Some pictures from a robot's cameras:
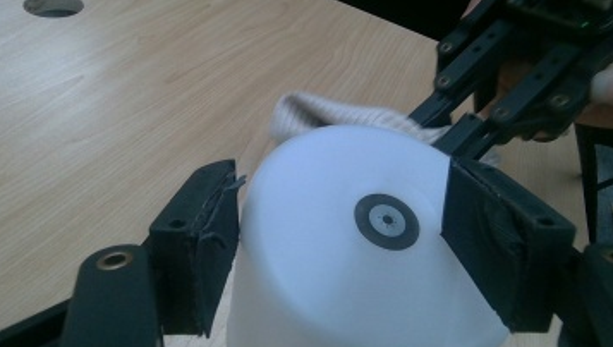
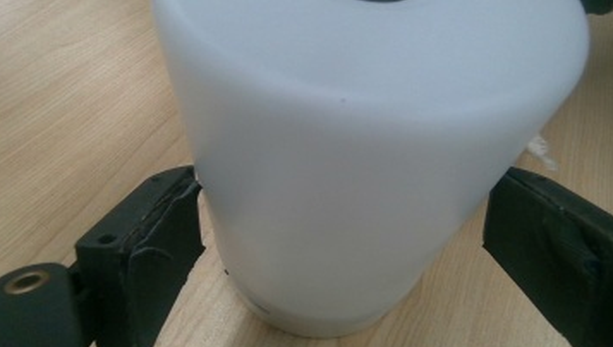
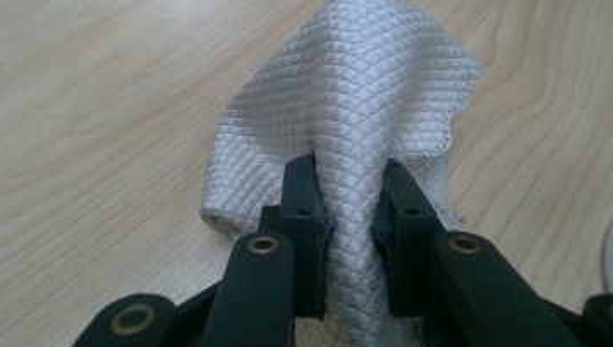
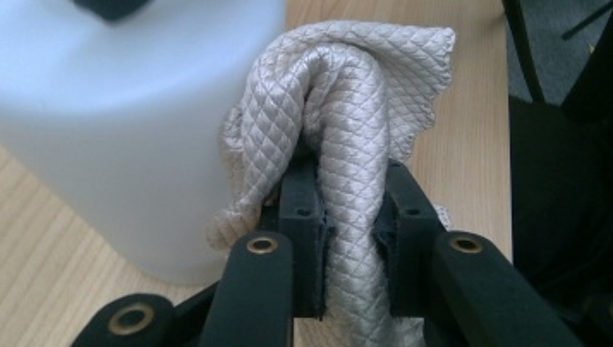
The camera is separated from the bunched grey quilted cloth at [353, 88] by 8.6cm.
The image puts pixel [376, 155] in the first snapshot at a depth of 10.9cm.
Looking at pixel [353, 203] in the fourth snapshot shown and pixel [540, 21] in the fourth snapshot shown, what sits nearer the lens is pixel [353, 203] in the fourth snapshot shown.
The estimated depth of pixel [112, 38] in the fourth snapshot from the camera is 8.1cm.
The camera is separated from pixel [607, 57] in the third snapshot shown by 16.9cm.
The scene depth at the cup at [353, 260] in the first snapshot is 8.4cm.
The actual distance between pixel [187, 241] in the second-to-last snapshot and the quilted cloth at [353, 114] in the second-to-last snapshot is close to 7.8cm.
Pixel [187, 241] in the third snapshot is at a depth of 12.7cm.
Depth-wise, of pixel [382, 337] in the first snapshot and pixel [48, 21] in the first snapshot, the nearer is pixel [382, 337] in the first snapshot.
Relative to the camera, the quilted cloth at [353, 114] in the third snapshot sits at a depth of 7.9cm.
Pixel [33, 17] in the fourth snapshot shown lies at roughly 8.1cm from the camera.
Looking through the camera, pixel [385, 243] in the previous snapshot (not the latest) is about 7.8cm away.
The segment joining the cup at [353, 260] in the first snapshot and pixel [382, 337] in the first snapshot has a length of 1.7cm.
